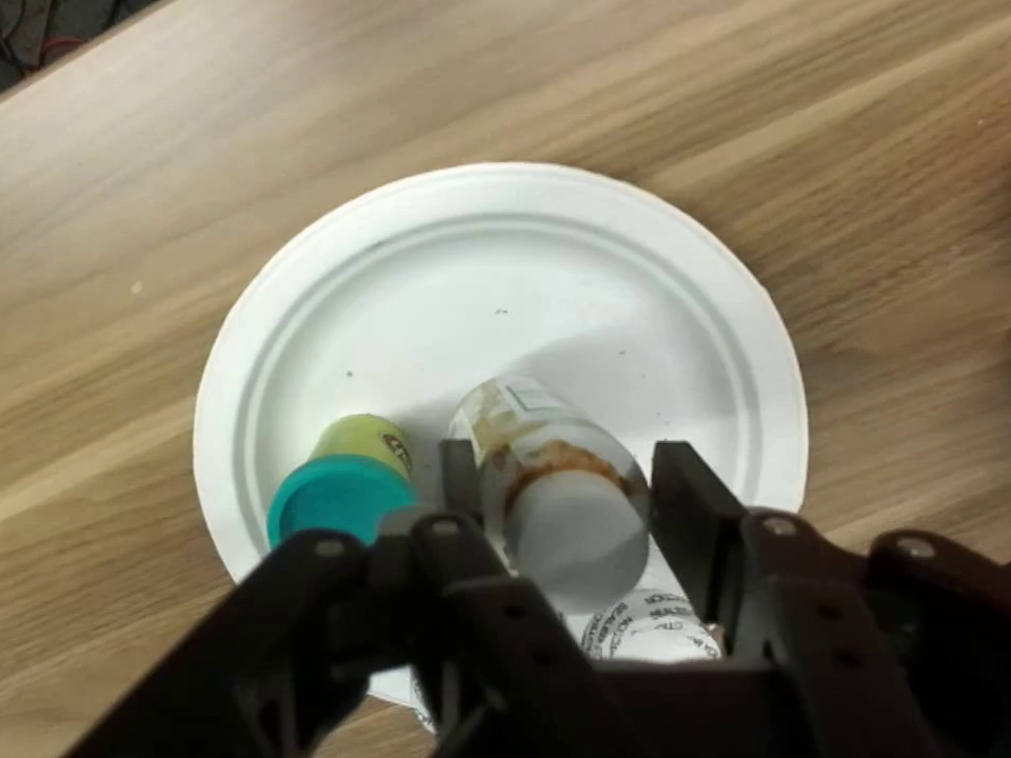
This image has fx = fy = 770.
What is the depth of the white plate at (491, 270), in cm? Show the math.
Actual span ≈ 20.0 cm
Edge pixels: (198, 392), (779, 319)
Apparent span = sqrt((779 - 198)^2 + (392 - 319)^2) = 586 px
Depth = focal length * actual span / apparent span = 770 * 20.0 / 586 = 26.3 cm
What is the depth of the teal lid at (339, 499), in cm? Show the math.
Actual span ≈ 4.4 cm
Edge pixels: (273, 502), (414, 497)
Apparent span = sqrt((414 - 273)^2 + (502 - 497)^2) = 141 px
Depth = focal length * actual span / apparent span = 770 * 4.4 / 141 = 24.0 cm
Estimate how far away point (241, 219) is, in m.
0.268
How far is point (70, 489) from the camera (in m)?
0.304
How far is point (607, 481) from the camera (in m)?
0.159
